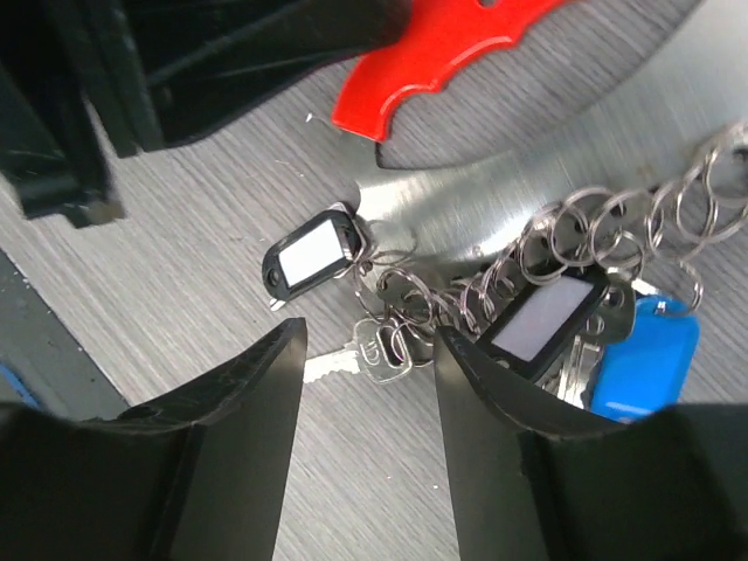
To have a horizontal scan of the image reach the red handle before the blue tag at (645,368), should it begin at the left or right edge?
left

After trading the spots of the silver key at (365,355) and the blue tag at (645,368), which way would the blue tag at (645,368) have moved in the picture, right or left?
left

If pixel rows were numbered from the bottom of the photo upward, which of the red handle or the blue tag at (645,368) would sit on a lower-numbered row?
the blue tag

